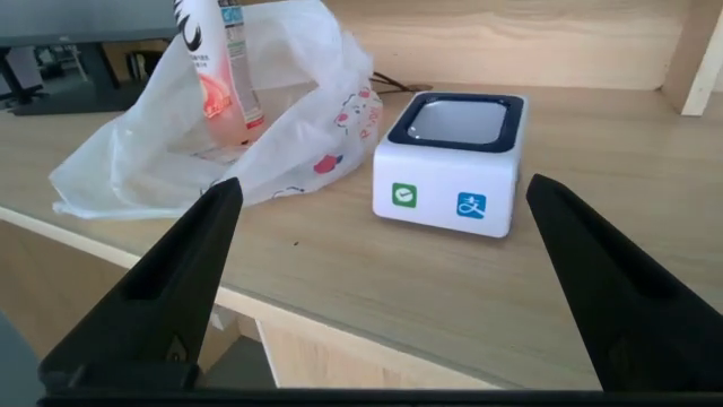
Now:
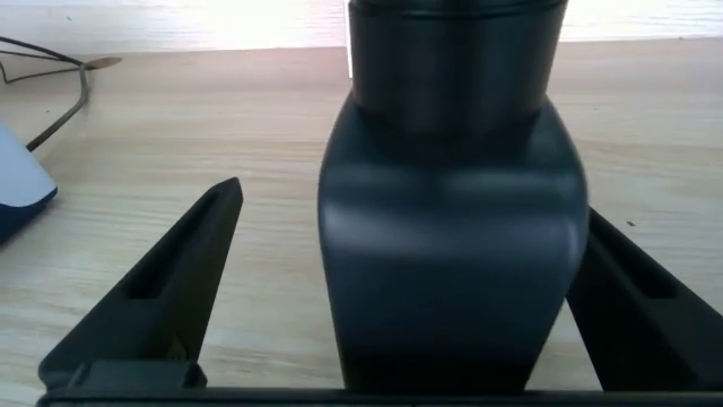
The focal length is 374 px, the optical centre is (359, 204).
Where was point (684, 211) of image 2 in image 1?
out of view
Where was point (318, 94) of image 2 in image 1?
[662, 125]
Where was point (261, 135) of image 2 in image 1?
[641, 150]
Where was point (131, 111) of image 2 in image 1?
hidden
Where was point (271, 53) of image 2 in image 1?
[573, 90]
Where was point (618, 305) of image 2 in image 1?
on the gripper
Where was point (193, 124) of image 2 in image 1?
[565, 137]
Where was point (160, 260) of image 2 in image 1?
on the gripper
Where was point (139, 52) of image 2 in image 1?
[445, 81]
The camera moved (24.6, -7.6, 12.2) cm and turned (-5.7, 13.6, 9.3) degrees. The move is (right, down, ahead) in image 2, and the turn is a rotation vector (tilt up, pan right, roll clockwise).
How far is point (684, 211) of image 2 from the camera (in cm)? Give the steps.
Match in image 1: out of view, so can't triangulate
Depth ≈ 19.1 cm
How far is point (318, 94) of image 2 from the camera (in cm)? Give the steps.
Match in image 1: (662, 125)
Lens distortion: small
Corrected for the turn = (662, 125) rotated by (5.7, -13.6, -9.3) degrees = (526, 63)
Parallax in x = 526 − 318 = 208 px
Pixels from centre = 526 − 359 = 167 px
Depth = (focal length × move right − pixels from centre × move ahead) / parallax = (374 × 24.6 − 167 × 12.2) / 208 = (9200.4 − 2037.4) / 208 = 7163 / 208 = 34.4 cm
